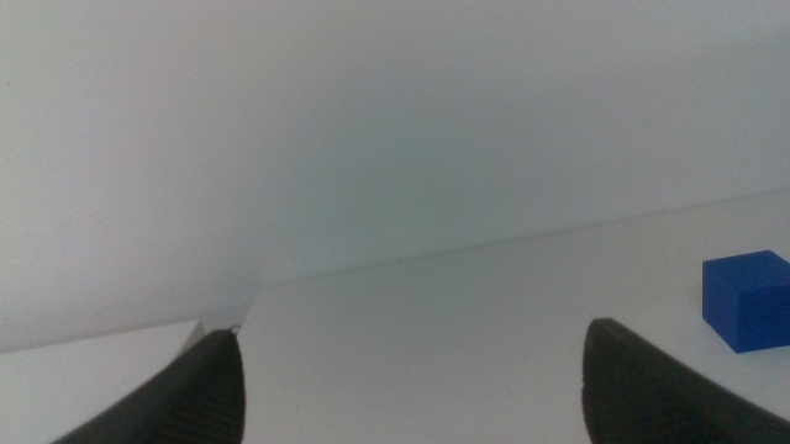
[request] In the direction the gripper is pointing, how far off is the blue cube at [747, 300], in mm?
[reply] Approximately 230 mm
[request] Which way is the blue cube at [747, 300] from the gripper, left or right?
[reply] Right
